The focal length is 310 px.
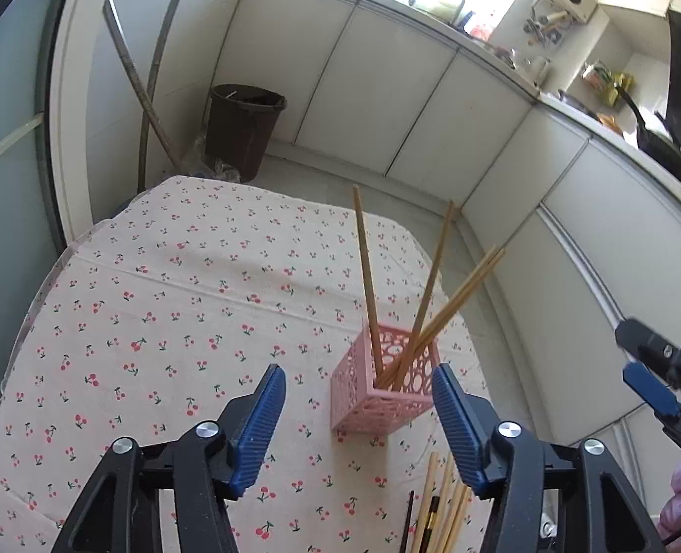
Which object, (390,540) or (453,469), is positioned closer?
(390,540)

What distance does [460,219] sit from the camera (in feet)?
4.477

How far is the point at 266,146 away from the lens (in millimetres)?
963

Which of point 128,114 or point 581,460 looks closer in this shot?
point 581,460

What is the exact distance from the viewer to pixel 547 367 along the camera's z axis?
27.58 inches

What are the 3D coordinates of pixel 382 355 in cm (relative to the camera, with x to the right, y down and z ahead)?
(4.2, 8.0, 29.9)

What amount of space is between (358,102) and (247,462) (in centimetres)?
118.5

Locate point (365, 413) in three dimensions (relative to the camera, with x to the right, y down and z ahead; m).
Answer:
(0.021, 0.119, 0.247)

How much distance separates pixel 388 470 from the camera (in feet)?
0.879

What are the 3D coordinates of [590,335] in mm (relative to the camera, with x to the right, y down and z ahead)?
(650, 145, 588)

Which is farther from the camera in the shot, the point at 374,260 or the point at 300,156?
the point at 300,156

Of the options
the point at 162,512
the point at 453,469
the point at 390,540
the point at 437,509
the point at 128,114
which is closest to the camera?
the point at 162,512

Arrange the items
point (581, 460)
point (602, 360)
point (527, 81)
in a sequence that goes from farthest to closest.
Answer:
1. point (527, 81)
2. point (602, 360)
3. point (581, 460)

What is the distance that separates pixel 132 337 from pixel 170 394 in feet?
0.256

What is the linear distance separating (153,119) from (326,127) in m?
0.778

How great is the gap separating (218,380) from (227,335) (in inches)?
2.18

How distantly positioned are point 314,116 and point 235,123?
0.369m

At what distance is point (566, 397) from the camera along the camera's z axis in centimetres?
60.4

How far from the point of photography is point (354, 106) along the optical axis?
1027 millimetres

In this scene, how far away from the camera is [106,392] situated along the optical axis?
0.213 m

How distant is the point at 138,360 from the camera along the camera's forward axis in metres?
0.251

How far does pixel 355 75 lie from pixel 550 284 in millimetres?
970

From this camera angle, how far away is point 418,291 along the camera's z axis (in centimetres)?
47.8
